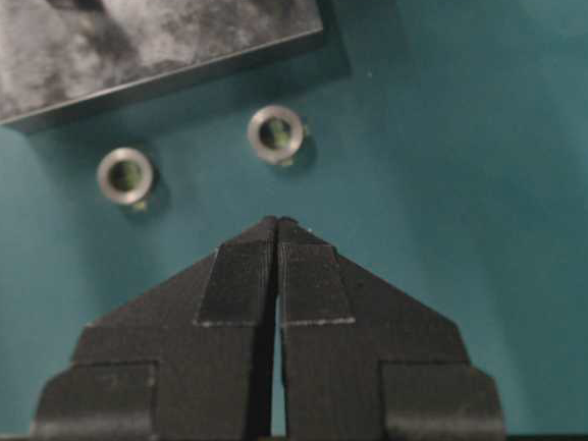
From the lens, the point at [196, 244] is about 30.4 cm away.
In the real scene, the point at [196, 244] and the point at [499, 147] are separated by 14.5 cm, point to point.
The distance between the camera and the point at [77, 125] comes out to 31.0 cm.
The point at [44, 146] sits 31.0 cm from the camera.
